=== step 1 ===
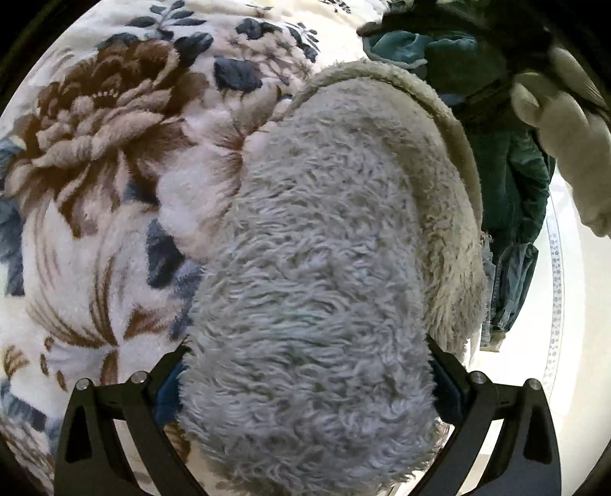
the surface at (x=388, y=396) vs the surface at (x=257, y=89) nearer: The surface at (x=388, y=396)
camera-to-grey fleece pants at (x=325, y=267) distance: 7.2cm
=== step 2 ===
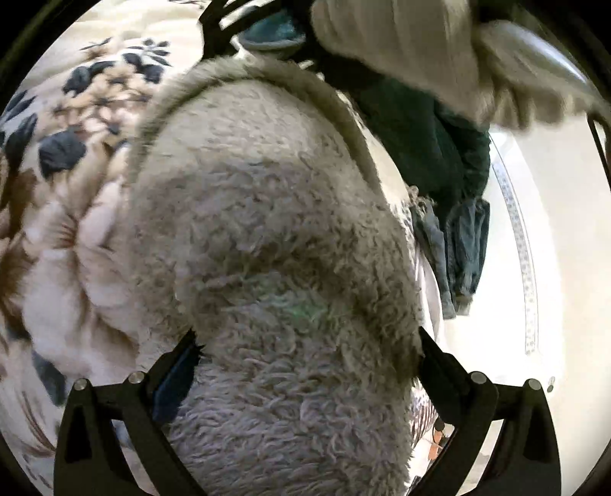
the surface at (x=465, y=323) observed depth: 64.0cm
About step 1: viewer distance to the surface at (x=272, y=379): 6.1cm
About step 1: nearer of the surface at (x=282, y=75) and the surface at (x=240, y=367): The surface at (x=240, y=367)
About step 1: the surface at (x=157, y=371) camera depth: 6.9cm
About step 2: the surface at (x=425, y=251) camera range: 52.8cm
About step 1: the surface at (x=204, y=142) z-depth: 14.0cm
